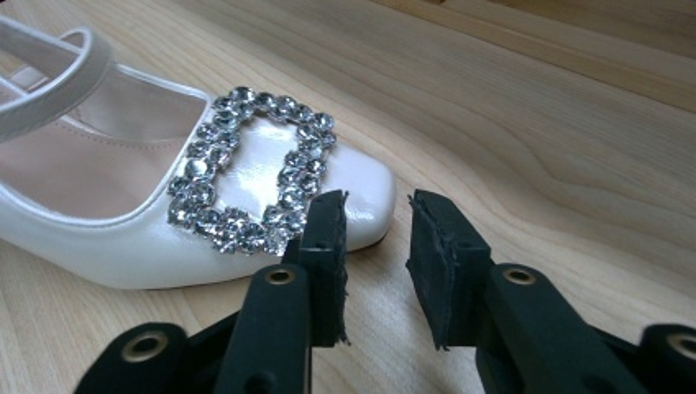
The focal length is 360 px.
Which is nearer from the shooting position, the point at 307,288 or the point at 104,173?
the point at 307,288

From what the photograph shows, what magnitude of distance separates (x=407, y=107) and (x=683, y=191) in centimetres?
11.0

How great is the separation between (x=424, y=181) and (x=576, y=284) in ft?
0.21

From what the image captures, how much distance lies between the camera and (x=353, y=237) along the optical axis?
0.10 metres

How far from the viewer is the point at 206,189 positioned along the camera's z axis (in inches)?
4.36

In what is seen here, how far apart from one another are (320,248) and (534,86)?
0.483ft

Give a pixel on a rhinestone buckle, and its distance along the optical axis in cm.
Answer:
[250,168], 11.5 cm

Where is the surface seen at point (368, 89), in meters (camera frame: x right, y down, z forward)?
(0.011, -0.055, 0.183)

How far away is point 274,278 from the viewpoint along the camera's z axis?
6.9 centimetres

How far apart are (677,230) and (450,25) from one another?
0.481 ft

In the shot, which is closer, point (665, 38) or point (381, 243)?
point (381, 243)

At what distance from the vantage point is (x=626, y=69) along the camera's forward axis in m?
0.15

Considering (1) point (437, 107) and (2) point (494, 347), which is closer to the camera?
(2) point (494, 347)

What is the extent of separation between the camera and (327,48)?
0.21 meters

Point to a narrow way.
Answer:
[378,238]

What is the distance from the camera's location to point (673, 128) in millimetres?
143

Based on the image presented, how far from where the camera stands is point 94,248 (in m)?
0.12

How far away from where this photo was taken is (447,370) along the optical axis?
106 mm

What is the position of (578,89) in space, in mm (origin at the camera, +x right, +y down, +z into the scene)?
(106, -49, 162)
